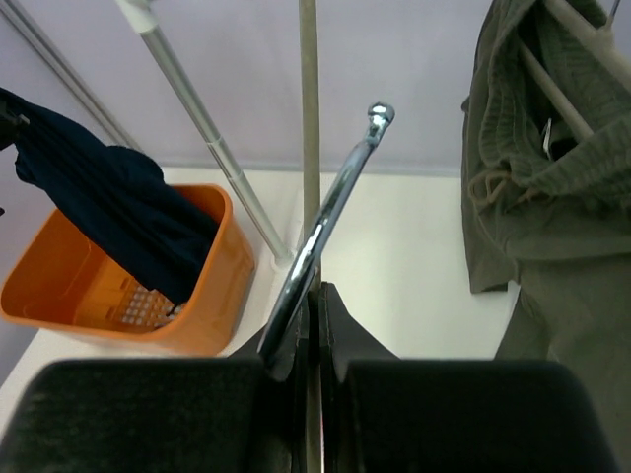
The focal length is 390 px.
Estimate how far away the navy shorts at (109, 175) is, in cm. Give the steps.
Actual size ~ 12.5 cm
Edge pixels: (71, 221), (132, 150)
Size in the image = sqrt((132 - 71)**2 + (221 - 150)**2) = 94 px
Distance from the camera = focal length * actual size / size in the image = 390 * 12.5 / 94 = 51.9 cm
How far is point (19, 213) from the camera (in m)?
0.77
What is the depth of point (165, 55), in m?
0.37
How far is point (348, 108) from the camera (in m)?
0.70
